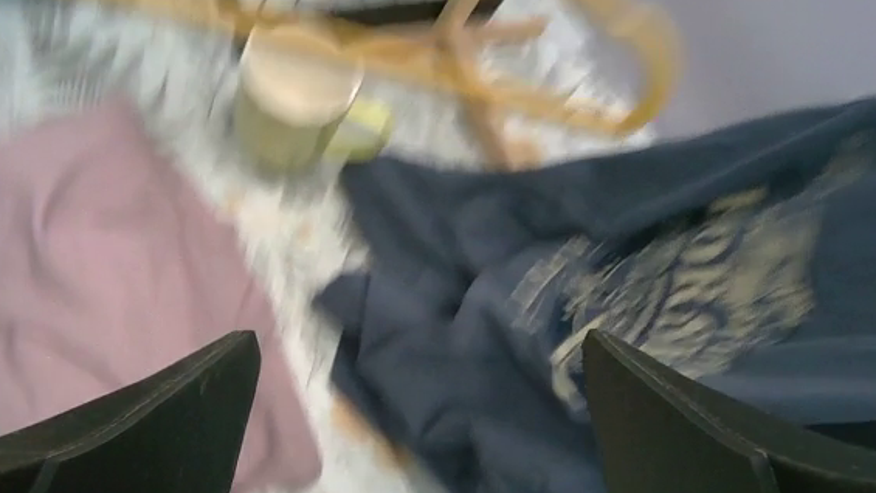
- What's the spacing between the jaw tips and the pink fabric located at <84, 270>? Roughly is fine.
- Around 33cm to the pink fabric located at <84, 270>.
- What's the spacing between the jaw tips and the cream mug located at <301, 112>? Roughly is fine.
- Around 31cm to the cream mug located at <301, 112>.
